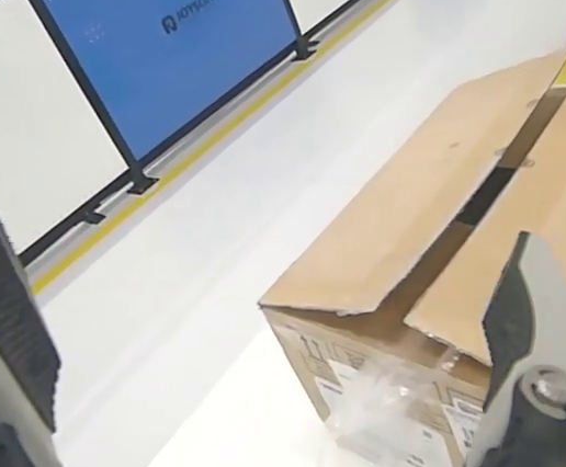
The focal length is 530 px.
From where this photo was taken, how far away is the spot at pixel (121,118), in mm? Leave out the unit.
2541
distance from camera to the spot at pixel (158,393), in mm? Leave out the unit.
1474
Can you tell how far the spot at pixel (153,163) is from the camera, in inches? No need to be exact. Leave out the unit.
110
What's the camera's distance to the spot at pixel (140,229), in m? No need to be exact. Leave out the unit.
2.29
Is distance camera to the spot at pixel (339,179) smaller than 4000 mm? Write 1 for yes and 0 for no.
1
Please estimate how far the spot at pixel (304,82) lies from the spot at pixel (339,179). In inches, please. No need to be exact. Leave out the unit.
47
